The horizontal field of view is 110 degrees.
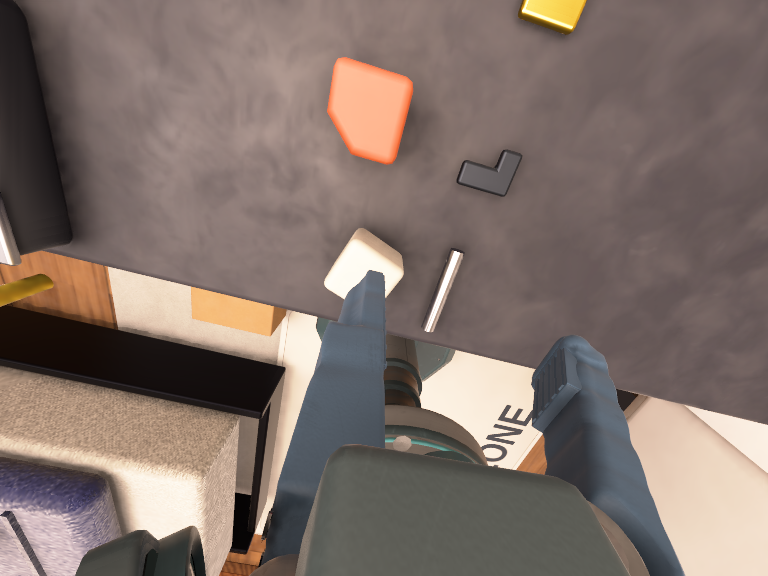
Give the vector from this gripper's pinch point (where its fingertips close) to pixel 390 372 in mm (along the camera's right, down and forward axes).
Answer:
(19, 197, 499)

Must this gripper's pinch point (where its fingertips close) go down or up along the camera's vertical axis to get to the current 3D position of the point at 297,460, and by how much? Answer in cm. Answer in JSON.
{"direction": "down", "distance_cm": 2.7}

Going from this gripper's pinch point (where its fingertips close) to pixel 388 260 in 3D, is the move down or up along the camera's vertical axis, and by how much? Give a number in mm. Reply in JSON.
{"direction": "up", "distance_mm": 27}

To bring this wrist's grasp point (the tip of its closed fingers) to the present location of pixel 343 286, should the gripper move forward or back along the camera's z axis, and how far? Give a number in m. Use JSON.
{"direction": "forward", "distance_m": 0.065}

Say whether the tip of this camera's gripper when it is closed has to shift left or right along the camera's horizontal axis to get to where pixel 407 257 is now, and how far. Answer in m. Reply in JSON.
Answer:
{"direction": "right", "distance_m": 0.025}

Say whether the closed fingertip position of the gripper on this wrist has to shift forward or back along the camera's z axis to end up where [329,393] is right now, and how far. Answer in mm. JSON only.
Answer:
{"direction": "back", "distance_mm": 84}

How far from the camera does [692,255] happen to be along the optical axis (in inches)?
9.77

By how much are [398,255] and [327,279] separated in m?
0.066

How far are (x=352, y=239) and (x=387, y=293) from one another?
0.051 metres

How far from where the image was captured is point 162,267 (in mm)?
268

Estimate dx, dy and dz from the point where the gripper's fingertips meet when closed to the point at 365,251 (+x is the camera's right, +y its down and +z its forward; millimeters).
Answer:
(-11, -34, 54)

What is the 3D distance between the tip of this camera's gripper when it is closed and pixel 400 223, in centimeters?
11.5

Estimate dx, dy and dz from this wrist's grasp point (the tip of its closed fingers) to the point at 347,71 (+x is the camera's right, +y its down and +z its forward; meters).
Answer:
(-0.019, -0.133, 0.009)

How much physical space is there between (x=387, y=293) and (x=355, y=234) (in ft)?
0.178

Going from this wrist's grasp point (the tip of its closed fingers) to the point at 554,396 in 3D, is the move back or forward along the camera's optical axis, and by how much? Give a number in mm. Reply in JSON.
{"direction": "back", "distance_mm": 41}

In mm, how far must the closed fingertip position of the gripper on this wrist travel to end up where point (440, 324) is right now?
153

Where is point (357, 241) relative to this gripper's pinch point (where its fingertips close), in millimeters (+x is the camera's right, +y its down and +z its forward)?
(-17, -41, 53)

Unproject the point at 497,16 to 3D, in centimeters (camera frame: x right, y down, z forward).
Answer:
(7.8, -18.6, 18.5)

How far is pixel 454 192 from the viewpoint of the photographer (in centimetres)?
23.2

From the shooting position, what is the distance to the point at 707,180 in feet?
0.730
